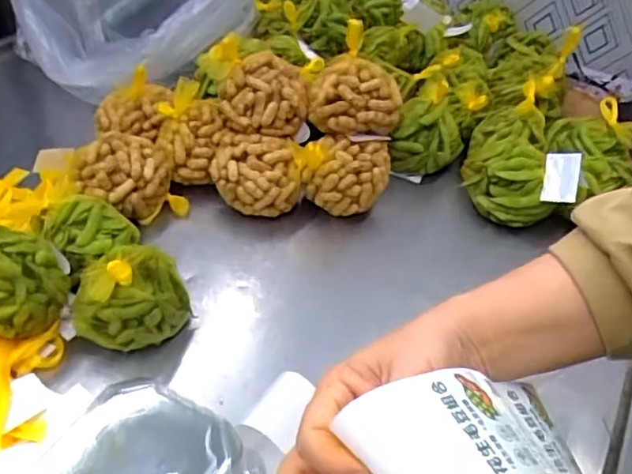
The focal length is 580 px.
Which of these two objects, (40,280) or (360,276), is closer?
(40,280)

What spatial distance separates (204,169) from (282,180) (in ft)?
0.339

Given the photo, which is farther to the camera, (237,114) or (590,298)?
(237,114)

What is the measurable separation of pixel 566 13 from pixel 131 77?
2.401ft

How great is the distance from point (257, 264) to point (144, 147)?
0.630ft

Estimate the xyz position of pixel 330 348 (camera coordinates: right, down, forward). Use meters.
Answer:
(0.015, 0.117, 0.608)

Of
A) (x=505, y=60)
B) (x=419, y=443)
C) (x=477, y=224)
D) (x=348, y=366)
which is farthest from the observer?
(x=505, y=60)

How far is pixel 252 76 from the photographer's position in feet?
2.271

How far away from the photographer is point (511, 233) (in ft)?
2.427

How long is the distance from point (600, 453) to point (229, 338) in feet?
1.182

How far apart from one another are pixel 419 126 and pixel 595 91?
0.407 m

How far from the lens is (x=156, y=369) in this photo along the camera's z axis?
55.4cm

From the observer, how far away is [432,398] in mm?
282

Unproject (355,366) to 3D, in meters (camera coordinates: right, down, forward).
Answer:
(0.021, 0.070, 0.313)

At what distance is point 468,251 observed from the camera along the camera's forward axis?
0.724m

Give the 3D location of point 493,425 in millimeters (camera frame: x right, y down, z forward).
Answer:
(84, 90, 280)

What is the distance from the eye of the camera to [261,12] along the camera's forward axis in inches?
37.60

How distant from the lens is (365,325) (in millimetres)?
635

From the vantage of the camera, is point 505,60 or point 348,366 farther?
point 505,60

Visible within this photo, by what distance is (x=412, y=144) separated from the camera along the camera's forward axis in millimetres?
777

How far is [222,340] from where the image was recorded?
23.17 inches

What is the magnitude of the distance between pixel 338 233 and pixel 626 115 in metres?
0.592

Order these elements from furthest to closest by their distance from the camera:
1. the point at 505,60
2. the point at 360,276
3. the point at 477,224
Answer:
the point at 505,60
the point at 477,224
the point at 360,276
